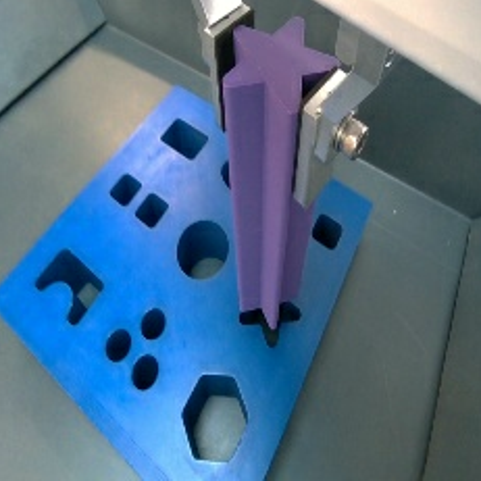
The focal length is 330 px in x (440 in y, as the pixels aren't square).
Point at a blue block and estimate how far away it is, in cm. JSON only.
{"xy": [150, 230], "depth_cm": 27.6}
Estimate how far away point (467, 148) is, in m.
0.304
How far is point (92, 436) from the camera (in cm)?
25.2
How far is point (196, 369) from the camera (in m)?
0.226
